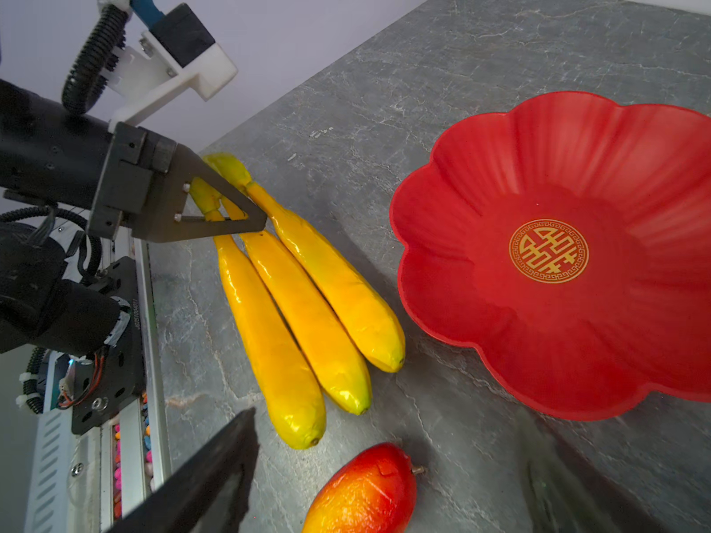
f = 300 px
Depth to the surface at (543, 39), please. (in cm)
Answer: 37
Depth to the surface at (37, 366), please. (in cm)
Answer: 39
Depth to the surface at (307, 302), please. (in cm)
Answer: 23
